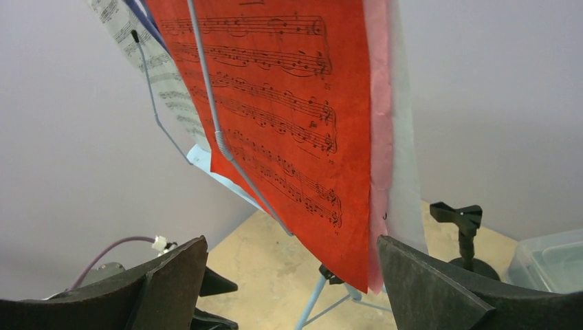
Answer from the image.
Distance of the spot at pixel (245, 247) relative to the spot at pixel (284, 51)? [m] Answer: 0.873 m
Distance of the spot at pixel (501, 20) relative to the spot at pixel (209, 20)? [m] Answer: 0.433 m
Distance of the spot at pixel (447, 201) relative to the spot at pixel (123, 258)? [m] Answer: 0.909 m
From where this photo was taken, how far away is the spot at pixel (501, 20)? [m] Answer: 0.415 m
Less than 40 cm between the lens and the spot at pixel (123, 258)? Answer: no
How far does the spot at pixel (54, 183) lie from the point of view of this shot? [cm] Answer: 71.5 cm
